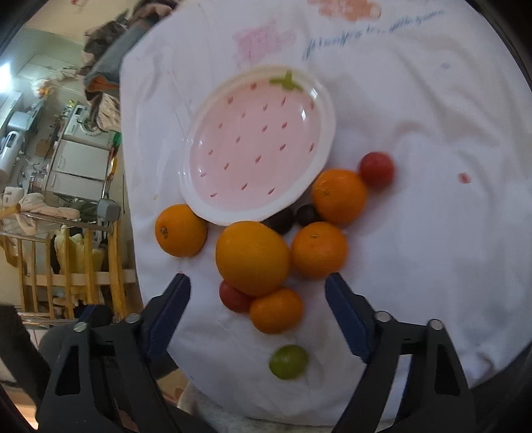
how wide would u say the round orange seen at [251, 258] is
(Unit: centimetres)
5.9 centimetres.

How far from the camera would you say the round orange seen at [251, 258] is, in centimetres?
13.7 centimetres.

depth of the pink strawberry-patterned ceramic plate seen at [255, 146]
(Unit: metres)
0.221 metres.

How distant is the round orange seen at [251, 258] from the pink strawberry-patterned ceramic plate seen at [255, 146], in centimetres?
13.8 centimetres.

